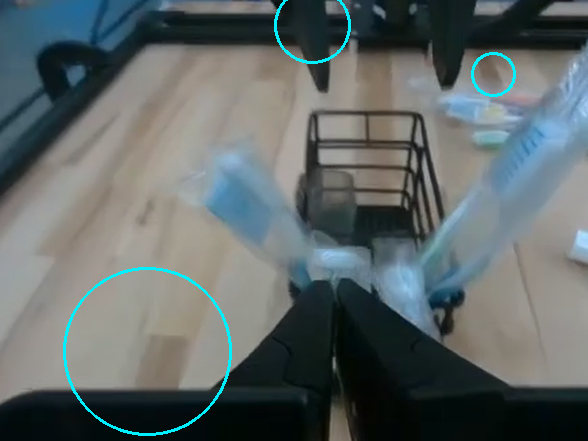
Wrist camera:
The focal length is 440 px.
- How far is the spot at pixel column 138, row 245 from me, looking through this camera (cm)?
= 35.4
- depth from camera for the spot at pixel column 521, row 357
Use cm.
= 26.9
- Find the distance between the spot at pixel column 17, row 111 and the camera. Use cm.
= 230.0
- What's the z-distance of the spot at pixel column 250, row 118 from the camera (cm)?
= 48.6
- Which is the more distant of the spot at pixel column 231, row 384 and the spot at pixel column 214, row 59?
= spot at pixel column 214, row 59
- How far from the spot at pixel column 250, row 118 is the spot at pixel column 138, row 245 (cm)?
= 20.3
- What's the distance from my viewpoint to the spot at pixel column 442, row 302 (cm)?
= 18.2
